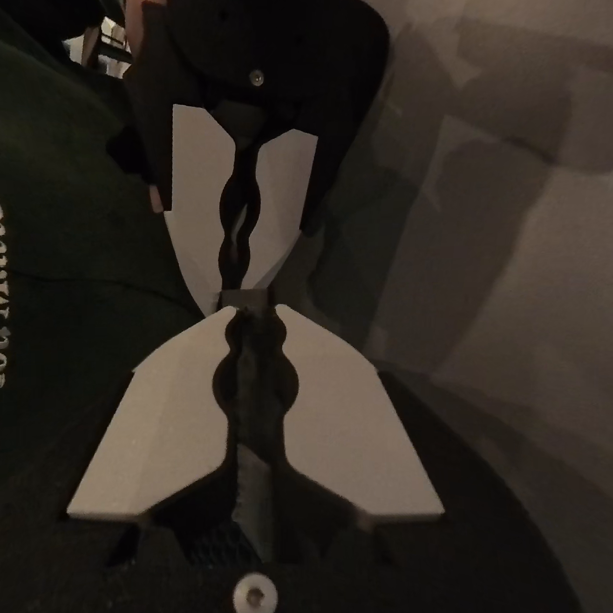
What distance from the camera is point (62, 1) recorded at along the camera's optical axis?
0.299m

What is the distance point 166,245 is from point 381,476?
0.239m

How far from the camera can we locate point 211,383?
8.8 centimetres

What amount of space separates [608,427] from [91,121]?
13.18 inches

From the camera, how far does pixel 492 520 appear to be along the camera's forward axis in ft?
0.213

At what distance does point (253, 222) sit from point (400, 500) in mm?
138

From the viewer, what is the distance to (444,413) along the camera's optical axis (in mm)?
177

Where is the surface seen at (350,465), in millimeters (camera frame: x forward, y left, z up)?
(71, -8, -31)

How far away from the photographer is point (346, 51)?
0.551ft

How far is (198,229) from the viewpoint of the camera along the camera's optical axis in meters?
0.162

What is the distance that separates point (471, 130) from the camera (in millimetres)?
188

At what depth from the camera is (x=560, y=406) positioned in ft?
0.480

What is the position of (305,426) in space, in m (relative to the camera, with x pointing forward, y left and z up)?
(0.079, 0.001, -0.026)

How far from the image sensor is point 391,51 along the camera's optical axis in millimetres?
230

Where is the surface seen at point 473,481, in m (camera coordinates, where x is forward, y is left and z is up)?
(0.071, -0.030, -0.033)
